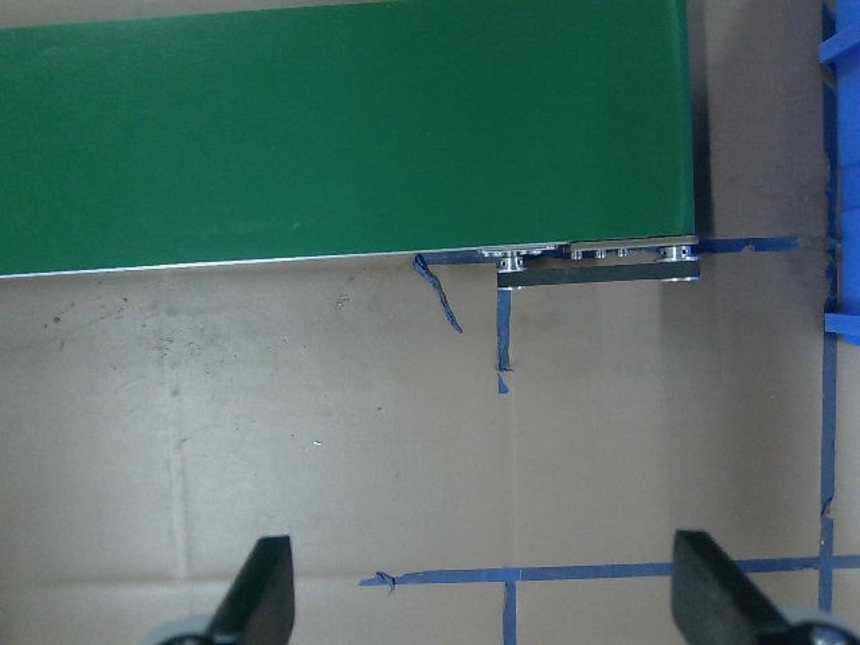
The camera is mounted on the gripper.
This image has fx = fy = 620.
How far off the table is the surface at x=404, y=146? Its height is 7.0 cm.
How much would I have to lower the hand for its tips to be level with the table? The drop is 30.4 cm.
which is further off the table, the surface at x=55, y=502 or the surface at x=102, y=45 It's the surface at x=102, y=45.
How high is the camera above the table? The camera is at 46.0 cm.
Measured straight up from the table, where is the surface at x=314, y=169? It's 7.0 cm up.
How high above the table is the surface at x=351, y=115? It's 7.0 cm up.
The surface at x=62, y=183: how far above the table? It's 6.9 cm up.
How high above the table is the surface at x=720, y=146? It's 0.0 cm up.
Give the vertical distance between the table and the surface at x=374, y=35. It's 7.0 cm up.
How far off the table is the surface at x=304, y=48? It's 7.0 cm up.
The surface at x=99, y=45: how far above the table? Its height is 6.9 cm.
